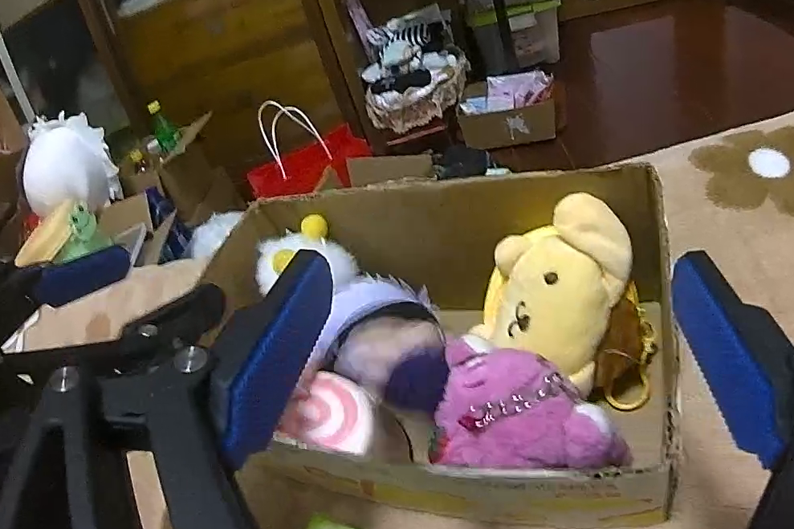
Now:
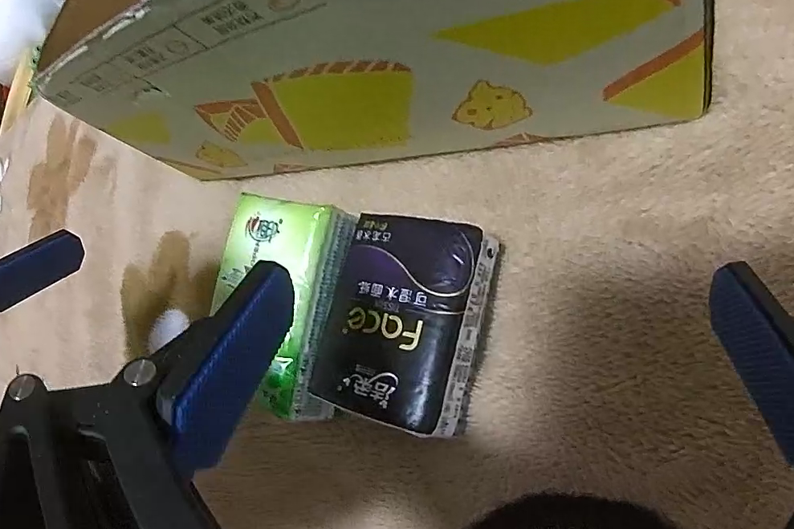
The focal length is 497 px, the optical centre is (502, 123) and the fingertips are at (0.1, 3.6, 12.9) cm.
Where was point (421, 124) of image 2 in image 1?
[474, 511]
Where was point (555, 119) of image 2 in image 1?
[563, 523]
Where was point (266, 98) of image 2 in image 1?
[370, 483]
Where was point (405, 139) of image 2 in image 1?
[460, 511]
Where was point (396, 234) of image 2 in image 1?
out of view
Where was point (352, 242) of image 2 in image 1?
out of view
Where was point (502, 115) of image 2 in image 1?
[529, 518]
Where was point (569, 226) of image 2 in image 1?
out of view
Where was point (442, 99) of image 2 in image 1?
[493, 510]
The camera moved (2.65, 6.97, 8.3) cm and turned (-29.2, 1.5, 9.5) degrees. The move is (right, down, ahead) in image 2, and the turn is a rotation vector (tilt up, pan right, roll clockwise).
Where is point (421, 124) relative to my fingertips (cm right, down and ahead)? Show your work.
In image 1: (474, 511)
Lens distortion: too large to triangulate
Depth ~ 15.4 cm
Right of the camera = (x - centre x) * depth / focal length = (421 - 502) * 15.4 / 497 = -2.5 cm
Down from the camera = (y - centre y) * depth / focal length = (124 - 123) * 15.4 / 497 = 0.0 cm
Offset = (right, down, depth) - fingertips = (-2.5, 0.0, 15.4) - (0.1, 3.6, 12.9) = (-2.6, -3.6, 2.5) cm
Between the fingers? no
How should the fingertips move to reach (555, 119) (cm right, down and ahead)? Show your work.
In image 1: (563, 523)
Lens distortion: too large to triangulate
Depth ~ 14.8 cm
Right of the camera = (x - centre x) * depth / focal length = (555 - 502) * 14.8 / 497 = 1.6 cm
Down from the camera = (y - centre y) * depth / focal length = (119 - 123) * 14.8 / 497 = -0.1 cm
Offset = (right, down, depth) - fingertips = (1.6, -0.1, 14.8) - (0.1, 3.6, 12.9) = (1.5, -3.7, 1.9) cm
Between the fingers? no
